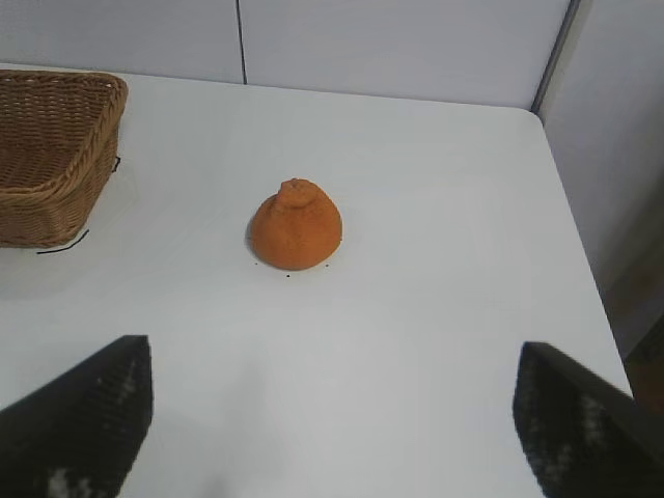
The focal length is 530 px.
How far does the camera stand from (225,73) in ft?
2.326

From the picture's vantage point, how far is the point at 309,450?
0.368 metres

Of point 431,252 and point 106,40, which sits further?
point 106,40

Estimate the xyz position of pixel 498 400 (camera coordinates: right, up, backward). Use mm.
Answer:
(121, -121, -397)

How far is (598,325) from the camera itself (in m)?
0.445

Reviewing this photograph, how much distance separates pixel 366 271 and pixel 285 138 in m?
0.219

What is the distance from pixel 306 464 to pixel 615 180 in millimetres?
594

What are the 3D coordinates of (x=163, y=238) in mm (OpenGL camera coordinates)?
(-162, -1, -502)

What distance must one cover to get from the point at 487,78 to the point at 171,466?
56.8 cm

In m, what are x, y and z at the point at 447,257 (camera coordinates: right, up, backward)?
(0.103, -0.019, -0.491)

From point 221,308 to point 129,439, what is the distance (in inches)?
13.49

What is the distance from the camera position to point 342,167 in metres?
0.583

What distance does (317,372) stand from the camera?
40.8 cm

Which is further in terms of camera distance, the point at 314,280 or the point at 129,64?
the point at 129,64

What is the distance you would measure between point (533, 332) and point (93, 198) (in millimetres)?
421

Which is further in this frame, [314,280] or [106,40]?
[106,40]

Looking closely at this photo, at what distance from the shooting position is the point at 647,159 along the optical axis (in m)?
0.704

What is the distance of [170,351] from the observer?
1.375 feet

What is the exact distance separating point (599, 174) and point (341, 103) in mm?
365

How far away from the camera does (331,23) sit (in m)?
0.648

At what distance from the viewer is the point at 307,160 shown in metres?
0.591
